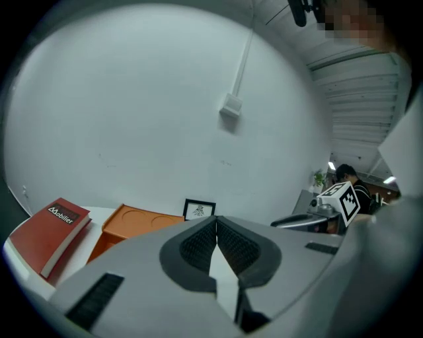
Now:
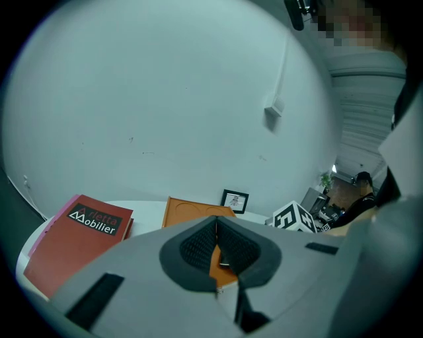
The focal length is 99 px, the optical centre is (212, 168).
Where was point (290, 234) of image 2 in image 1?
on the gripper
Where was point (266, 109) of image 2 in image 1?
[221, 112]
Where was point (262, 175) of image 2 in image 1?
[229, 182]
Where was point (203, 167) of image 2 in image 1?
[159, 176]
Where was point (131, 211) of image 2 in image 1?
[88, 211]
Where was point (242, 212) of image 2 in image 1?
hidden
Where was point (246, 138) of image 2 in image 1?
[201, 144]
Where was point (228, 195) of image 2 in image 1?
[190, 204]
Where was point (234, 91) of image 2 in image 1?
[182, 100]
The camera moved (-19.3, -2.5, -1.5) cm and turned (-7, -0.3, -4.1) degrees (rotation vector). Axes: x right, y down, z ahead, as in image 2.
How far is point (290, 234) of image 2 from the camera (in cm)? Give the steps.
Same point in image 1: it moves with the camera, so can't triangulate
Depth by eye ≈ 5.4 cm
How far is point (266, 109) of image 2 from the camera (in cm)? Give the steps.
Same point in image 1: (221, 112)
Lens distortion: too large to triangulate
Depth by eye ≈ 41.0 cm
